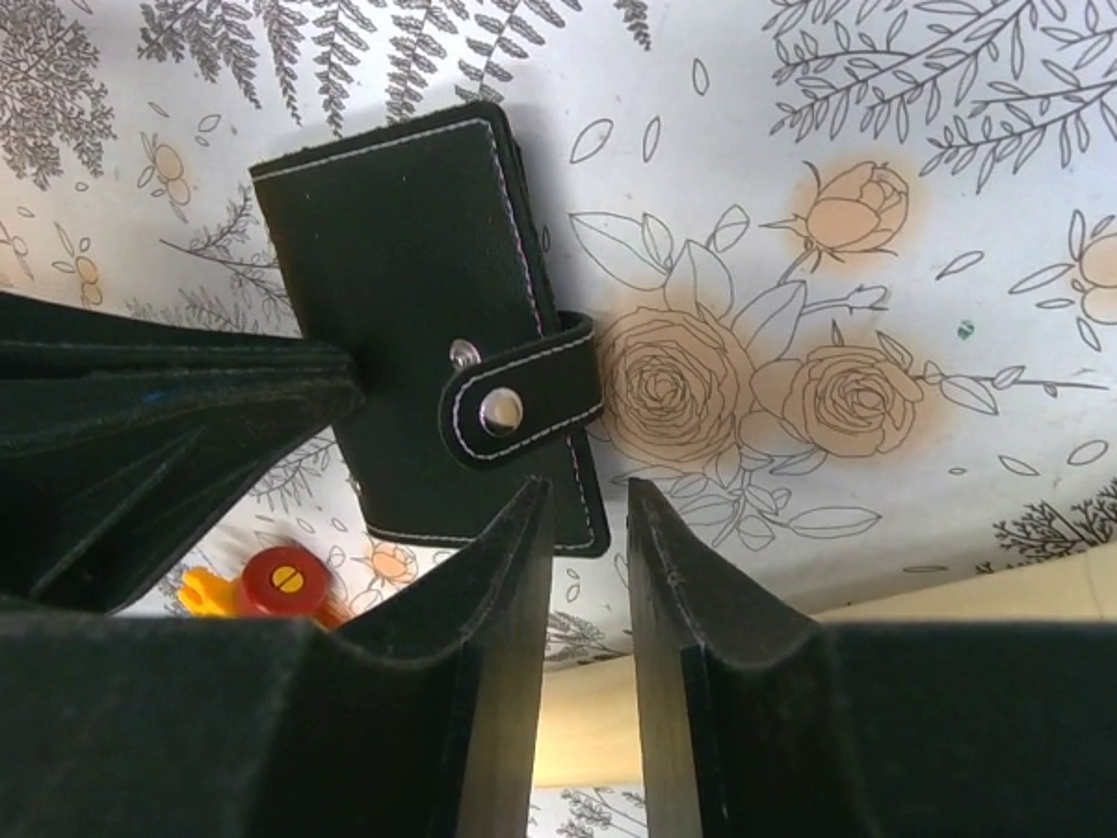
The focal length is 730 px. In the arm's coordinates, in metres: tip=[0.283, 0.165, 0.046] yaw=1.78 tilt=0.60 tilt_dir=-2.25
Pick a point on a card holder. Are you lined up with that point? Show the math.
Card holder: at (402, 233)
Going straight down, the gripper lands at: (643, 430)
Gap right in the picture ~ -0.052 m
Gap up in the picture ~ 0.047 m
Picture right, in the arm's axes = (cos(yaw), sin(yaw)) = (cos(1.78), sin(1.78)) = (-0.208, 0.978)
Picture up, in the arm's axes = (-sin(yaw), cos(yaw)) = (-0.978, -0.208)
Move = gap right * picture right + gap up * picture up = -0.052 * (-0.208, 0.978) + 0.047 * (-0.978, -0.208) = (-0.035, -0.061) m
New position = tip + move = (0.283, 0.165) + (-0.035, -0.061) = (0.248, 0.104) m
Distance to move = sqrt((-0.035)**2 + (-0.061)**2) = 0.070 m
Lined up (within 0.02 m)? 0.070 >= 0.02, so no
